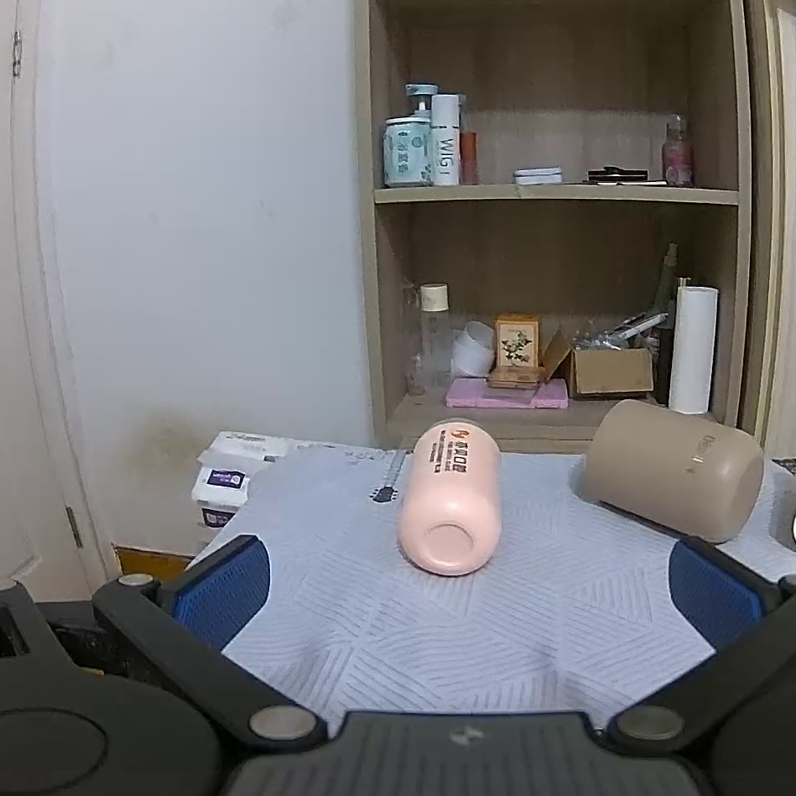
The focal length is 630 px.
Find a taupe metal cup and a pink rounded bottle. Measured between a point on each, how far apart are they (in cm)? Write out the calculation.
Taupe metal cup: pixel (689, 473), depth ≈ 36.4 cm
Pink rounded bottle: pixel (452, 492), depth ≈ 34.6 cm
Difference in the image plane ≈ 14.5 cm
Depth difference = 36.4 - 34.6 = 1.8 cm
Distance = √(difference in the image plane² + depth difference²) = √(14.5² + 1.8²) = 14.6 cm
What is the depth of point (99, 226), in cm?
114.6
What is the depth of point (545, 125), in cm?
95.2
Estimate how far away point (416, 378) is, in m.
0.959
